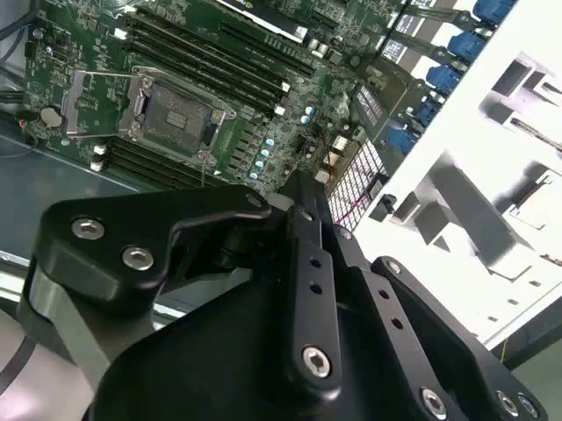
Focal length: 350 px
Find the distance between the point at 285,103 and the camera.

31.2 cm.

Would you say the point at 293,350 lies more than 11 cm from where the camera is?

No.

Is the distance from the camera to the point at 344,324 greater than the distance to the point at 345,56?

No.

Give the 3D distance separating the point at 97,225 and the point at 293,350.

4.8 cm.

